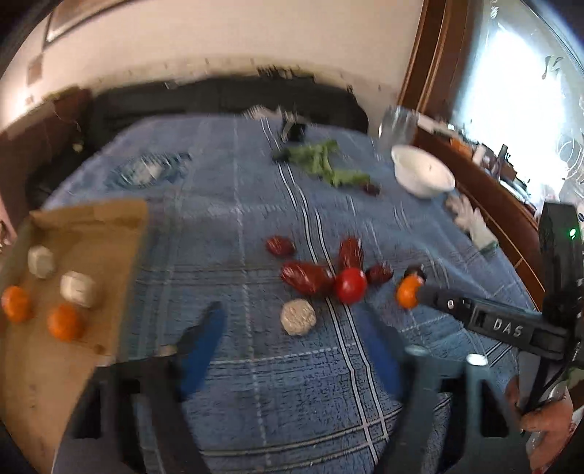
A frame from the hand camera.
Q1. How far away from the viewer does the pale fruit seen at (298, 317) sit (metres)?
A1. 0.158 metres

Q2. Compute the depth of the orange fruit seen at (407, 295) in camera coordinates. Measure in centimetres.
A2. 18.3 centimetres

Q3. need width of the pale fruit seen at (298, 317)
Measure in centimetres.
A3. 2.7 centimetres

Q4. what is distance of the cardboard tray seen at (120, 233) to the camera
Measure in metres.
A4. 0.191 metres

